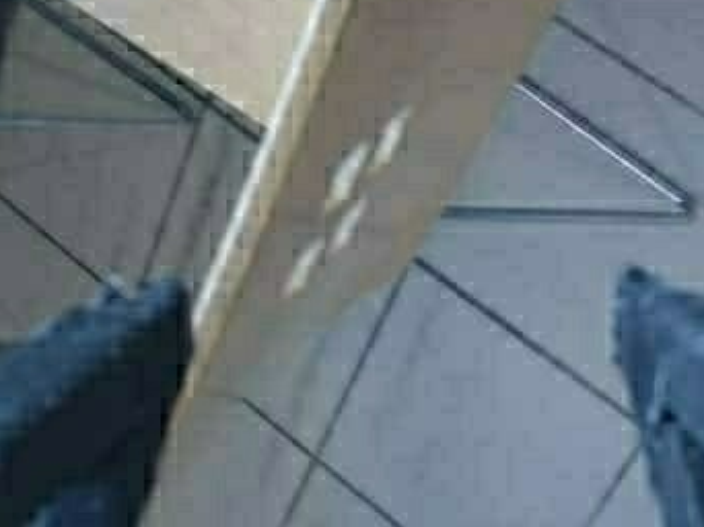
Input: Estimate the distance from the camera to the spot at (670,186). Reply in plain English.
Output: 113.0 cm, roughly.
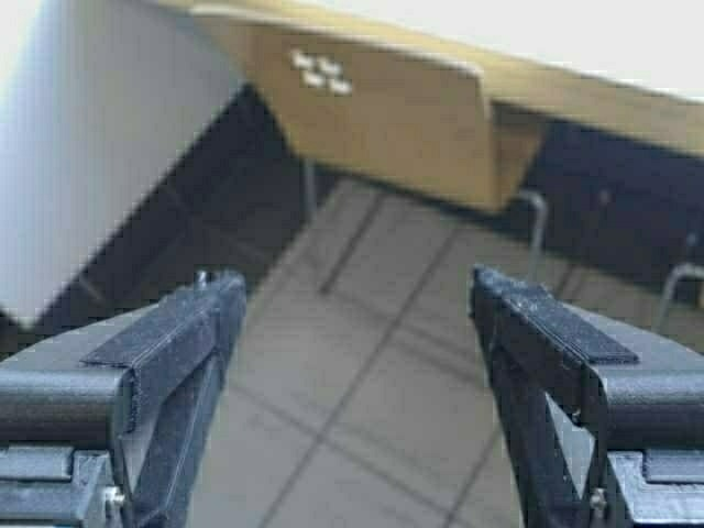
Input: Estimate the distance from the camera to the spot at (635,218). Reply in plain English.
Output: 143.0 cm, roughly.
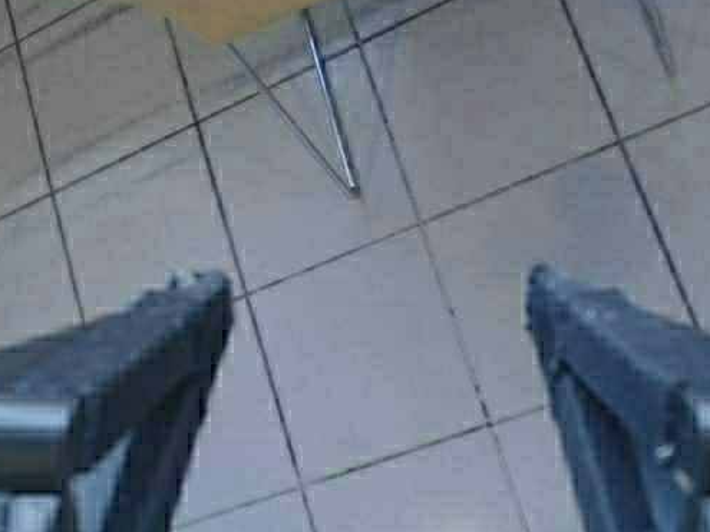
Input: Estimate the distance from the camera to the spot at (352,184). Reply in plain English.
Output: 130.7 cm, roughly.
